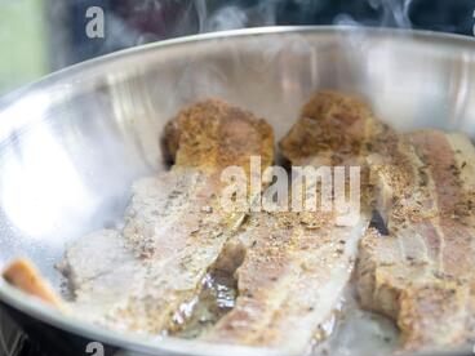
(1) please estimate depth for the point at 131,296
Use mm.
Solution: 479
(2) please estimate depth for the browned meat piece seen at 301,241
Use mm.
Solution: 519
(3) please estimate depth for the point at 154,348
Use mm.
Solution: 396
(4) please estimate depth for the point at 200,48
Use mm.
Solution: 629
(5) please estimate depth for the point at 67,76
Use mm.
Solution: 587
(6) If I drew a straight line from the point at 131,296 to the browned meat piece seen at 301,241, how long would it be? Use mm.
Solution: 87
